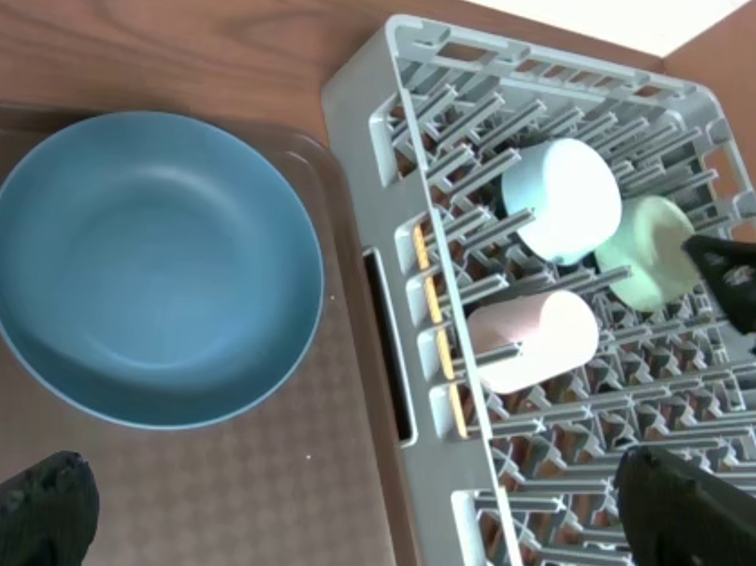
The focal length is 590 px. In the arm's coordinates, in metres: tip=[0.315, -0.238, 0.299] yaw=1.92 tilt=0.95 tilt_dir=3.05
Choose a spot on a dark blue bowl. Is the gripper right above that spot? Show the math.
Dark blue bowl: pixel (154, 271)
Spot straight below the gripper: (78, 491)
Offset right in the picture ≈ 0.025 m
Offset up in the picture ≈ 0.141 m
Picture right, in the arm's axes = (cos(yaw), sin(yaw)) = (cos(1.92), sin(1.92)) = (-0.342, 0.940)
Picture up, in the arm's axes = (-sin(yaw), cos(yaw)) = (-0.940, -0.342)
Move = offset right × picture right + offset up × picture up = 0.025 × (-0.342, 0.940) + 0.141 × (-0.940, -0.342) = (-0.141, -0.025) m
New position = tip + move = (0.315, -0.238) + (-0.141, -0.025) = (0.174, -0.263) m
Distance to move = √((-0.141)² + (-0.025)²) = 0.143 m
Lined up (within 0.02 m)? 0.143 ≥ 0.02, so no
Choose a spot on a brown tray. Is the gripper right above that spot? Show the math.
Brown tray: pixel (253, 505)
Spot straight below the gripper: (78, 491)
Offset right in the picture ≈ 0.107 m
Offset up in the picture ≈ -0.006 m
Picture right, in the arm's axes = (cos(yaw), sin(yaw)) = (cos(1.92), sin(1.92)) = (-0.342, 0.940)
Picture up, in the arm's axes = (-sin(yaw), cos(yaw)) = (-0.940, -0.342)
Move = offset right × picture right + offset up × picture up = 0.107 × (-0.342, 0.940) + (-0.006) × (-0.940, -0.342) = (-0.031, 0.103) m
New position = tip + move = (0.315, -0.238) + (-0.031, 0.103) = (0.284, -0.135) m
Distance to move = √((-0.031)² + 0.103²) = 0.108 m
Lined up (within 0.02 m)? 0.108 ≥ 0.02, so no
